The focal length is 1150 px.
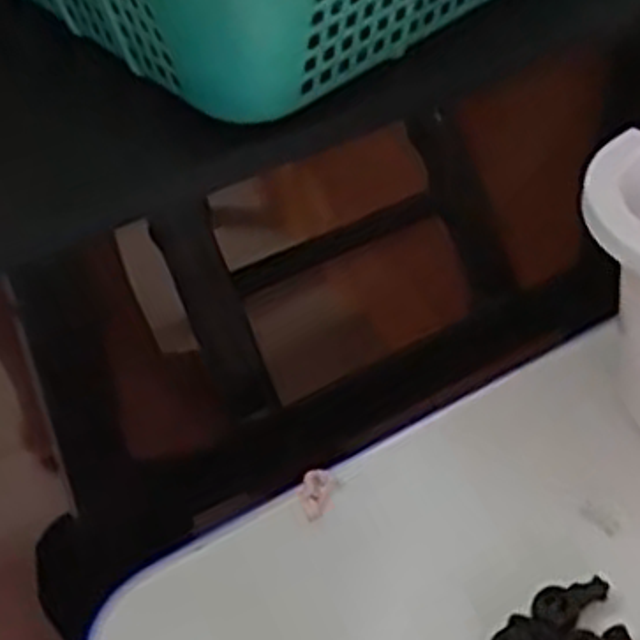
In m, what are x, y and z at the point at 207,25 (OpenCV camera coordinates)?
(-0.042, -0.111, 0.429)

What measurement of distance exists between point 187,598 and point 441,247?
0.992 ft

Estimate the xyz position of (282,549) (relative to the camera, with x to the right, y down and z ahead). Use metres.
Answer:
(-0.014, 0.092, 0.475)

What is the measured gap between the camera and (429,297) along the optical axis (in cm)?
69.7

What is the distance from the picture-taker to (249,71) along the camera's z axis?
1.510 ft

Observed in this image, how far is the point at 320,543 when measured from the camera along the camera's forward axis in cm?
47.7

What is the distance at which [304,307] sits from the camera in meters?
0.67

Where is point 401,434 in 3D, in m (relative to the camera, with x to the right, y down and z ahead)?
(0.035, 0.049, 0.501)

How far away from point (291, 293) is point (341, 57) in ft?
0.68

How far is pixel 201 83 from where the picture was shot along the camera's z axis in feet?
1.56

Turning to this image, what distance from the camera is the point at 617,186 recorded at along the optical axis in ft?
1.43

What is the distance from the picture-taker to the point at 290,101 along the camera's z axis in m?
0.48

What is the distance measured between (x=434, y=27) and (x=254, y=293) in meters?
0.20

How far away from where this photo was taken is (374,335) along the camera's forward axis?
0.69 m

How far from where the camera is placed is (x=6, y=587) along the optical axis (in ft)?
4.17

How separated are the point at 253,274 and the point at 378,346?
9.8 cm

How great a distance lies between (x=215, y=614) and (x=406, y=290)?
0.917 ft

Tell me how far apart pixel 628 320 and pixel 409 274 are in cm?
23.5
